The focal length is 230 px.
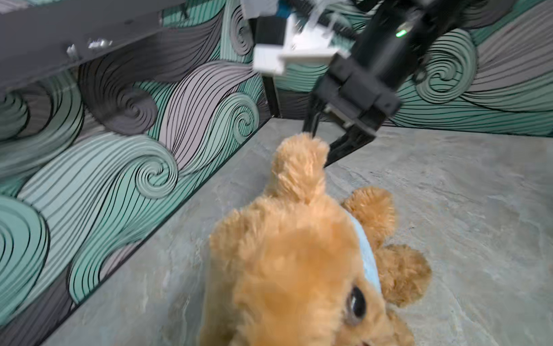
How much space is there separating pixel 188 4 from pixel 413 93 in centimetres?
60.9

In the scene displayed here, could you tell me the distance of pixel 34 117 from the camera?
37.6 cm

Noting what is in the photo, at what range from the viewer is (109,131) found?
0.468 meters

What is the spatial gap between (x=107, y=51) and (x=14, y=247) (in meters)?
0.353

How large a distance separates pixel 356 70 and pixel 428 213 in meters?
0.329

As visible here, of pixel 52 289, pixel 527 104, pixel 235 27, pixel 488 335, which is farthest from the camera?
pixel 235 27

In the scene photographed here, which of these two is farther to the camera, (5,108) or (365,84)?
(5,108)

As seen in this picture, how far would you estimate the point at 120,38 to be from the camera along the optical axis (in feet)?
1.096

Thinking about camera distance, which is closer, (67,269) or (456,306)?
(456,306)

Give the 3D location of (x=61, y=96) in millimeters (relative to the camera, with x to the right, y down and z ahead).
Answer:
(-382, -126, 401)

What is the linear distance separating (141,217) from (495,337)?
0.652 m

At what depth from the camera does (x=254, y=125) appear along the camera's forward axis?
83.1cm

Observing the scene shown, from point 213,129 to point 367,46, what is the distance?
1.815 ft

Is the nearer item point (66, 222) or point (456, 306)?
point (456, 306)

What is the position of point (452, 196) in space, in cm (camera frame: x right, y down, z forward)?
(31.8, 4.0, 41.8)

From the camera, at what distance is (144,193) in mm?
542

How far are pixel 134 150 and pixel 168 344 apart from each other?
1.247 feet

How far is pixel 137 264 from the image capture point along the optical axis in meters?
0.464

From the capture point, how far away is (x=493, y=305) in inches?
11.16

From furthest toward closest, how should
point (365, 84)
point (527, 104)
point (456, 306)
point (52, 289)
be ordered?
point (527, 104)
point (52, 289)
point (456, 306)
point (365, 84)

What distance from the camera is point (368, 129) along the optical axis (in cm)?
19.9

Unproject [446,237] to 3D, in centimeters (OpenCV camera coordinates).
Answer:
(27.0, 9.7, 36.3)

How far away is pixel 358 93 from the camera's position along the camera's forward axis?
19.1 cm
